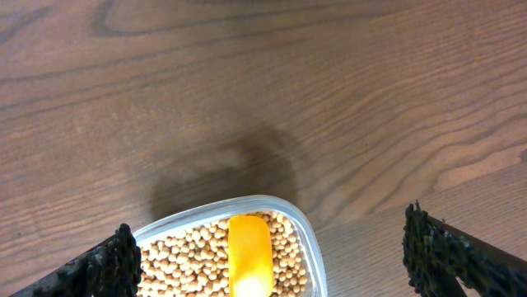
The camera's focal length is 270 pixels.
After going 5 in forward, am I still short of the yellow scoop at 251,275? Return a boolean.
False
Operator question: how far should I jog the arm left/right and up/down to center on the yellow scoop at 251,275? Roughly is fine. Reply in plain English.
The gripper is lined up with the yellow scoop at 251,275 once it moves 0 in to the left and 3 in down.
